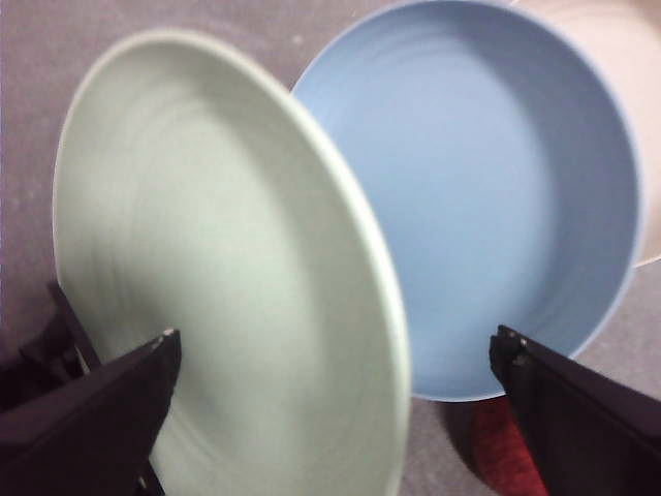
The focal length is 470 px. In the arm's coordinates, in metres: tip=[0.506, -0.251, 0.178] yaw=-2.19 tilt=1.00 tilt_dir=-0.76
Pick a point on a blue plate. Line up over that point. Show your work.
Blue plate: at (480, 134)
Spot straight below the gripper: (320, 377)
Offset right in the image: about 0.078 m
Offset up in the image: about 0.128 m
Image right, in the arm's axes = (cos(yaw), sin(yaw)) = (cos(-2.19), sin(-2.19)) = (-0.580, -0.814)
Image up, in the arm's axes = (-sin(yaw), cos(yaw)) = (0.814, -0.580)
Move = offset right * image right + offset up * image up = 0.078 * (-0.580, -0.814) + 0.128 * (0.814, -0.580) = (0.059, -0.138) m
Target = tip + move = (0.506, -0.251) + (0.059, -0.138) = (0.565, -0.389) m
Distance to move = sqrt(0.059^2 + (-0.138)^2) = 0.150 m
Lined up to begin with (within 0.02 m)? 0.150 >= 0.02, so no
